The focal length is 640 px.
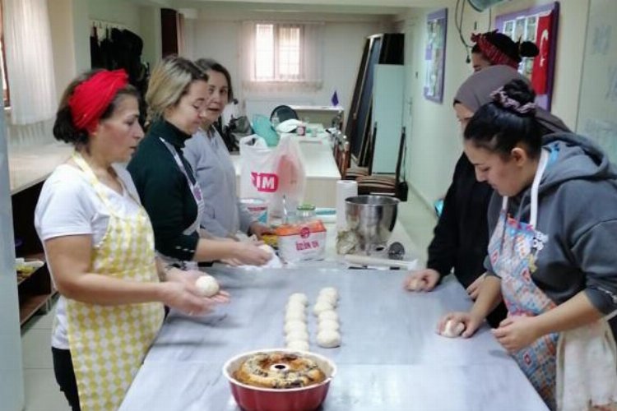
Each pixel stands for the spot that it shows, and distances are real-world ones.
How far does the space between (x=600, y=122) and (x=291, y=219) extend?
4.46ft

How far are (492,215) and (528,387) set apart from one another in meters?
0.52

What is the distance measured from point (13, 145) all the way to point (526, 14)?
349cm

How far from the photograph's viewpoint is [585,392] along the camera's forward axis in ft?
4.54

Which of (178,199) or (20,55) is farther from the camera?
(20,55)

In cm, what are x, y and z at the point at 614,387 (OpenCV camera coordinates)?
(67, 40, 139)

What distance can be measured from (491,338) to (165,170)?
3.11 feet

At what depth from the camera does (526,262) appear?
1.43m

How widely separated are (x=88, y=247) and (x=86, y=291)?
10 cm

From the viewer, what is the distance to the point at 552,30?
3279 millimetres

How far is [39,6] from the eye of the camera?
14.8 ft

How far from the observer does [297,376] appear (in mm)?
1150

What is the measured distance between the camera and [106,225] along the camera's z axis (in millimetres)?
1482

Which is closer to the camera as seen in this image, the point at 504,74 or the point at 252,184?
the point at 504,74

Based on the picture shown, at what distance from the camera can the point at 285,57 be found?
9914mm

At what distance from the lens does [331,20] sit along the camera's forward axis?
971 cm

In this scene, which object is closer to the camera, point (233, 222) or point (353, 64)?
point (233, 222)

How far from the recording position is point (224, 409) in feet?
3.85

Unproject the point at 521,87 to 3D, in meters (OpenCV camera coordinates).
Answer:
(0.48, -0.26, 1.43)

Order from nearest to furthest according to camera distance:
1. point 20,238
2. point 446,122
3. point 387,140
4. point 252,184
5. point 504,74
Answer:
point 504,74, point 252,184, point 20,238, point 446,122, point 387,140

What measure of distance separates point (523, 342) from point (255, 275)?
2.84 feet

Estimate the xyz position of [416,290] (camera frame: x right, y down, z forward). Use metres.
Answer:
(0.31, 0.24, 1.82)

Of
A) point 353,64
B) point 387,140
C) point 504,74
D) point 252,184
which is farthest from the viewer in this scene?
point 353,64
